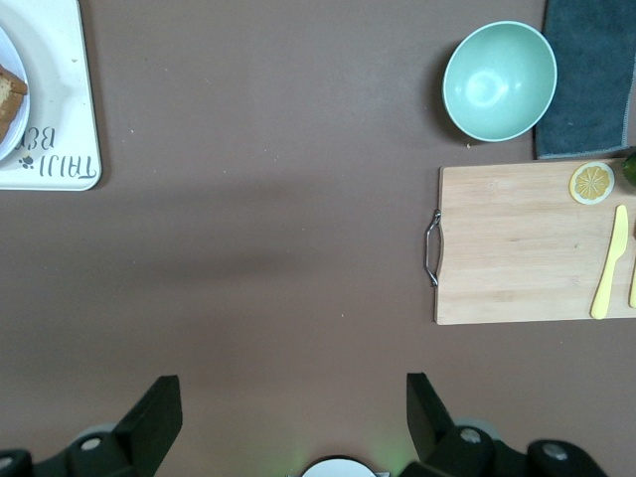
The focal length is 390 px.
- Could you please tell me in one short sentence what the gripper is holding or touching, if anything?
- The gripper doesn't appear to be holding or touching anything.
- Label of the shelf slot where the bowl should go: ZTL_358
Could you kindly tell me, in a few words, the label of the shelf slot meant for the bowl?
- ZTL_358
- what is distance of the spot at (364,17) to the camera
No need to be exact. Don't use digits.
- four hundred eighty-two millimetres
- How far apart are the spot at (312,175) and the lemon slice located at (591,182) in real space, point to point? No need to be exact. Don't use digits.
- three hundred eighty millimetres
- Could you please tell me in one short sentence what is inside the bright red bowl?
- The bowl is actually pale green, and it looks empty.
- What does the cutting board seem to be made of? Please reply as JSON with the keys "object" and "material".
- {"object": "cutting board", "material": "wood"}
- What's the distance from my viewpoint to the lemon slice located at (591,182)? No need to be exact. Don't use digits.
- five hundred seventeen millimetres
